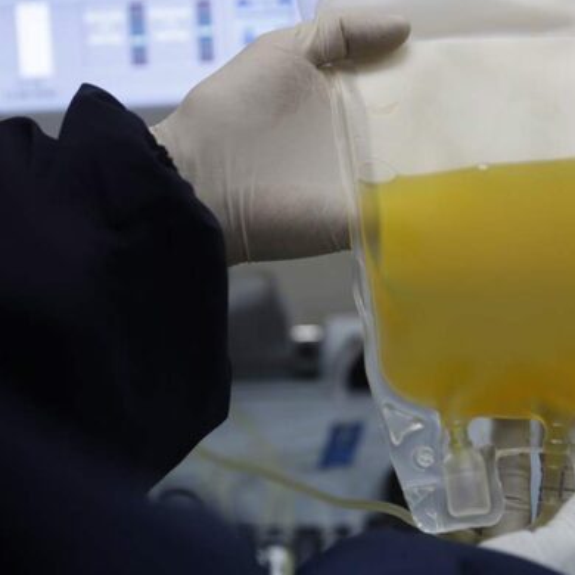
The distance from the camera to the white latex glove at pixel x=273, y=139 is 64.7 cm.
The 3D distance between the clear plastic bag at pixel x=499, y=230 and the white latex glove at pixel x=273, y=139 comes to 14.0 cm.
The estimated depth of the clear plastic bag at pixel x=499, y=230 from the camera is 53.9 cm.
